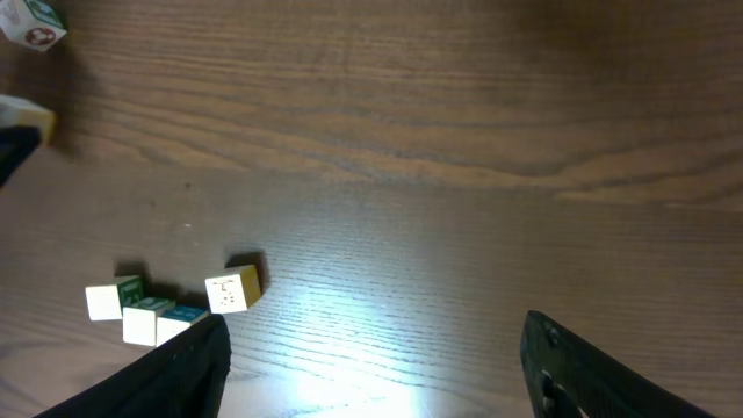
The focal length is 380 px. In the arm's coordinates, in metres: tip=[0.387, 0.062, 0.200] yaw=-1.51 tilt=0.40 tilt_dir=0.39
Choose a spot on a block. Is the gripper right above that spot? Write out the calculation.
Block: at (109, 296)
Going straight down, the gripper lands at: (404, 237)
Offset right in the image: about -0.245 m
Offset up in the image: about -0.052 m
Image right, in the arm's axes = (cos(yaw), sin(yaw)) = (cos(-1.51), sin(-1.51)) = (0.061, -0.998)
Image up, in the arm's axes = (-sin(yaw), cos(yaw)) = (0.998, 0.061)
Move = offset right * image right + offset up * image up = -0.245 * (0.061, -0.998) + (-0.052) * (0.998, 0.061) = (-0.067, 0.241) m
Goal = tip + move = (0.387, 0.062) + (-0.067, 0.241) = (0.320, 0.303) m
Length of the move = sqrt((-0.067)^2 + 0.241^2) = 0.250 m
Lined up (within 0.02 m)? 0.250 >= 0.02, so no
